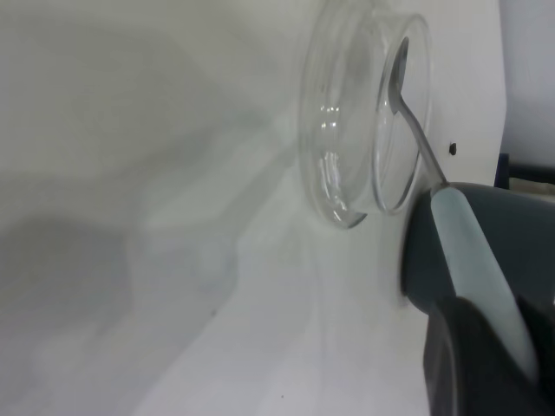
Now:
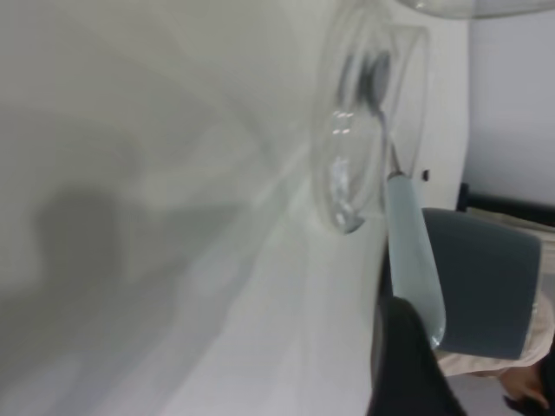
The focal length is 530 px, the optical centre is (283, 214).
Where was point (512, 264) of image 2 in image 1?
[536, 236]
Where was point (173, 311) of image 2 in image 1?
[168, 296]
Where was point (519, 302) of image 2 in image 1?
[543, 274]
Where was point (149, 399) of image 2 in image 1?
[150, 377]
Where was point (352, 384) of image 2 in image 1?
[377, 360]
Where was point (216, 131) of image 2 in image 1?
[198, 124]
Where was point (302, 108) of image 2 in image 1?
[294, 94]
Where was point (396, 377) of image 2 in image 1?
on the gripper
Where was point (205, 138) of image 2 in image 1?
[187, 131]
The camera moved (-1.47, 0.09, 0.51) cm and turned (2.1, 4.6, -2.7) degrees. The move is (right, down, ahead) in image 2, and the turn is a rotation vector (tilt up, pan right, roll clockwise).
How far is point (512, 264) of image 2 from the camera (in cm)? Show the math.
Match in image 1: (536, 236)
Lens distortion: small
With the camera's turn undone = (536, 236) rotated by (-2.1, -4.6, 2.7) degrees = (484, 265)
Parallax in x = 484 - 512 = -28 px
Pixels from centre = 484 - 283 = 201 px
Depth = (focal length * move right - pixels from centre * move ahead) / parallax = (530 * (-1.47) - 201 * 0.51) / (-28) = (-779.1 - 102.51) / (-28) = -881.61 / (-28) = 31.5 cm
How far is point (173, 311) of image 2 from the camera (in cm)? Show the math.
Match in image 1: (168, 296)
Lens distortion: small
With the camera's turn undone = (168, 296) rotated by (-2.1, -4.6, 2.7) degrees = (117, 311)
Parallax in x = 117 - 173 = -56 px
Pixels from centre = 117 - 283 = -166 px
Depth = (focal length * move right - pixels from centre * move ahead) / parallax = (530 * (-1.47) - (-166) * 0.51) / (-56) = (-779.1 - (-84.66)) / (-56) = -694.44 / (-56) = 12.4 cm
